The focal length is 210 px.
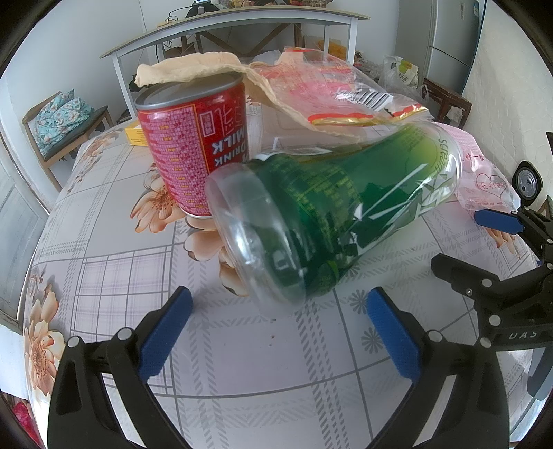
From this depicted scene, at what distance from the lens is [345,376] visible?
103 mm

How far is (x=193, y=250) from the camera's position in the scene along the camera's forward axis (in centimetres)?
15.5

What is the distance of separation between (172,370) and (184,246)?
94 mm

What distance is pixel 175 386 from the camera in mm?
96

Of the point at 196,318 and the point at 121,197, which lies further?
the point at 121,197

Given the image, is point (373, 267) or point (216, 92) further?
point (373, 267)

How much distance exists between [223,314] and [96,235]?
164mm

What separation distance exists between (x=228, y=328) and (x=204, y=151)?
0.358ft

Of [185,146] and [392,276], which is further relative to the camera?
[392,276]

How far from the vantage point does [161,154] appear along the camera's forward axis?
0.355 feet

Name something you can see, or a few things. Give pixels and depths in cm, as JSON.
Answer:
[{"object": "red can", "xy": [196, 149], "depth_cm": 11.1}]

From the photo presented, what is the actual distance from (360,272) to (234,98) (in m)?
0.14

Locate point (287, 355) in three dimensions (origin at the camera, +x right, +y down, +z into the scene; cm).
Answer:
(0.7, 7.5, 11.2)

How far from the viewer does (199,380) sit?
0.10 m

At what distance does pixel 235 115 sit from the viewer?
4.30 inches

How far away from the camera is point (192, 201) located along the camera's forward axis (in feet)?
0.48

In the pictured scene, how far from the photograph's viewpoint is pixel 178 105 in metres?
0.08

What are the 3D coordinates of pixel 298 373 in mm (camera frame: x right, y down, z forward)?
(13, 85, 106)
